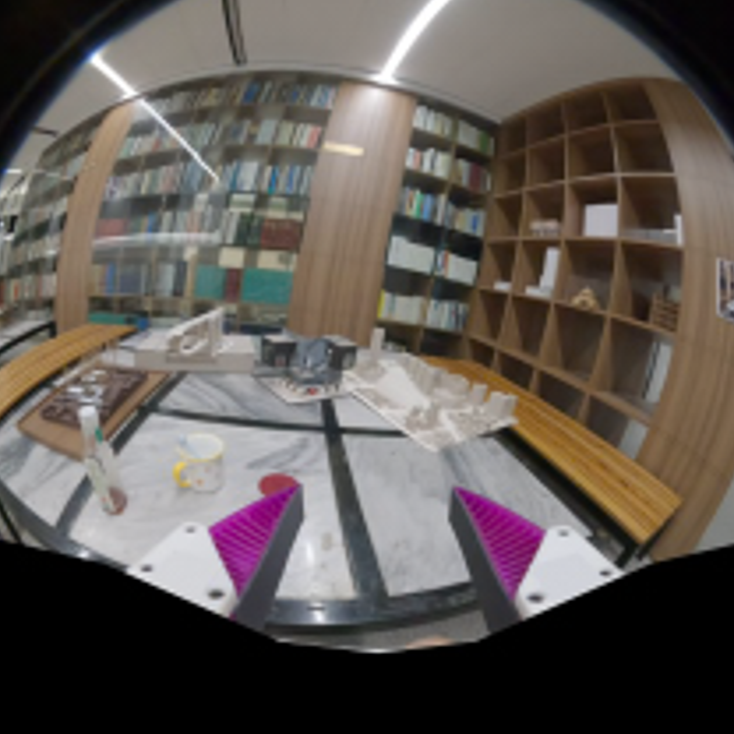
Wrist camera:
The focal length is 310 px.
Query: What depth would a depth sensor at the camera report for the white marbled table at x=365, y=474, in feet?
Result: 2.3 feet
Query: Out of the spot at pixel x=298, y=368 and the small pale cup-like container, which is closer in?
Result: The small pale cup-like container
Query: Is a wooden cubby shelf visible? Reply YES or NO.
Result: YES
